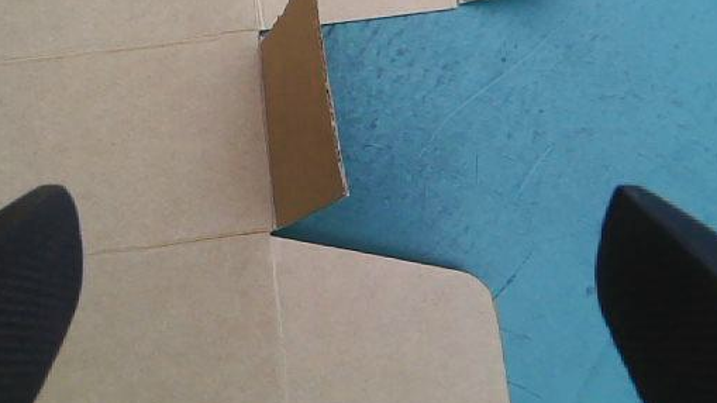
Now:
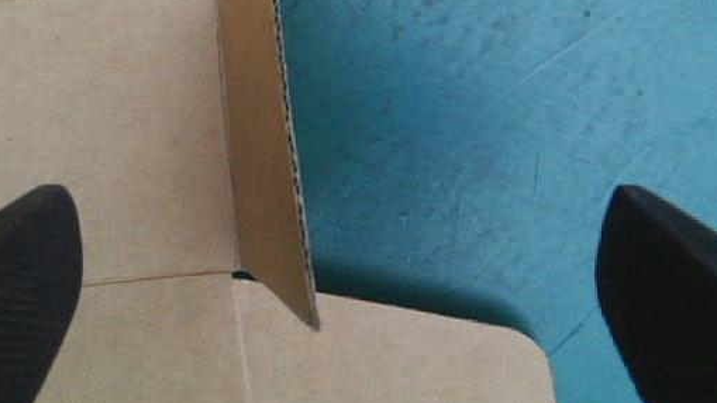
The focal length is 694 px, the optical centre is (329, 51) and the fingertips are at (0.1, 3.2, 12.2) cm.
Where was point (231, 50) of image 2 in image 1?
[274, 74]
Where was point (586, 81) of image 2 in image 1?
[505, 103]
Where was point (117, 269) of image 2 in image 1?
[188, 232]
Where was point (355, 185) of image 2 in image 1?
[353, 178]
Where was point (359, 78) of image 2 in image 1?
[355, 103]
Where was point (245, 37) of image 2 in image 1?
[288, 56]
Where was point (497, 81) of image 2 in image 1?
[447, 104]
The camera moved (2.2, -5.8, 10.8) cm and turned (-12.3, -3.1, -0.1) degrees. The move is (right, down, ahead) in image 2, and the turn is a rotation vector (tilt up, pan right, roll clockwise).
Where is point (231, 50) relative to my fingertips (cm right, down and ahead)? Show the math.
In image 1: (274, 74)
Lens distortion: small
Without the rotation = (274, 74) rotated by (12.3, 3.1, 0.1) degrees = (311, -76)
Parallax in y = -76 - 50 = -126 px
Pixels from centre = -76 - 51 = -127 px
Depth = (focal length * move down - pixels from centre * move ahead) / parallax = (694 * (-5.8) - (-127) * 10.8) / (-126) = (-4025.2 - (-1371.6)) / (-126) = -2653.6 / (-126) = 21.1 cm
Right of the camera = (x - centre x) * depth / focal length = (231 - 329) * 21.1 / 694 = -3.0 cm
Down from the camera = (y - centre y) * depth / focal length = (50 - 51) * 21.1 / 694 = 0.0 cm
From the fingertips = (right, down, depth) - fingertips = (-3.0, 0.0, 21.1) - (0.1, 3.2, 12.2) = (-3.1, -3.2, 8.9) cm
If I closed now, would that point be between the fingertips? no
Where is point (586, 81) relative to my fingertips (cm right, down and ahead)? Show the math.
In image 1: (505, 103)
Lens distortion: small
Without the rotation = (505, 103) rotated by (12.3, 3.1, 0.1) degrees = (547, -47)
Parallax in y = -47 - 81 = -128 px
Pixels from centre = -47 - 51 = -98 px
Depth = (focal length * move down - pixels from centre * move ahead) / parallax = (694 * (-5.8) - (-98) * 10.8) / (-128) = (-4025.2 - (-1058.4)) / (-128) = -2966.8 / (-128) = 23.2 cm
Right of the camera = (x - centre x) * depth / focal length = (586 - 329) * 23.2 / 694 = 8.6 cm
Down from the camera = (y - centre y) * depth / focal length = (81 - 51) * 23.2 / 694 = 1.0 cm
From the fingertips = (right, down, depth) - fingertips = (8.6, 1.0, 23.2) - (0.1, 3.2, 12.2) = (8.5, -2.2, 11.0) cm
If I closed now, would that point be between the fingertips? no
